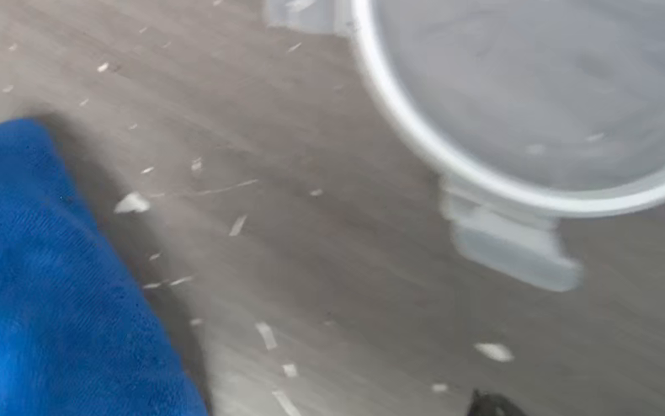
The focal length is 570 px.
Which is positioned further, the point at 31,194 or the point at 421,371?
the point at 421,371

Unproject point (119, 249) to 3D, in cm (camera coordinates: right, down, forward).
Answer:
(-7.8, 1.4, 19.9)

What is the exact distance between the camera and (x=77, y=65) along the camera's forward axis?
0.641 feet

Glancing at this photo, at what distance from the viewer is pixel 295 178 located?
209 mm

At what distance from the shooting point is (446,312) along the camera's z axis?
0.217m

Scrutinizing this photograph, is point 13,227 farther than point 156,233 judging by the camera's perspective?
No

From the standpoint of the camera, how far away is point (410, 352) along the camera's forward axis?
8.49 inches

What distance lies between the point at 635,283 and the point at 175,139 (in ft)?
0.545

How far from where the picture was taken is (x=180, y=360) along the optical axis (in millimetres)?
203

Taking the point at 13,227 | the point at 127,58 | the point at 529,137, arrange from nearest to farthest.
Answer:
the point at 13,227 → the point at 127,58 → the point at 529,137

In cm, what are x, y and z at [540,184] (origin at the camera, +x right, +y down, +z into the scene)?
(7.0, -1.0, 22.0)

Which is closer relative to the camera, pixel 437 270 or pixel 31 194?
pixel 31 194

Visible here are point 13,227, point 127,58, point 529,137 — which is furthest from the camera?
point 529,137

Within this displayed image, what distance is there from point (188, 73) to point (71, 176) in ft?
0.183

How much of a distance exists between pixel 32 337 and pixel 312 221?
0.099 meters

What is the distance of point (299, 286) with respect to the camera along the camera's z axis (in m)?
0.209

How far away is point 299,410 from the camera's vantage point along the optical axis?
21.0 cm

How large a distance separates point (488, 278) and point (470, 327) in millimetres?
17

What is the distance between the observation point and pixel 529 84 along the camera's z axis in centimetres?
22.1

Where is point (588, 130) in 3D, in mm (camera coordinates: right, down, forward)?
(88, -28, 224)

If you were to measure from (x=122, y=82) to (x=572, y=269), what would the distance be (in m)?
0.171

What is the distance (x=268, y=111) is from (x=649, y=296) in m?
0.142

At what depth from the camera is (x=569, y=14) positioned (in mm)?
223
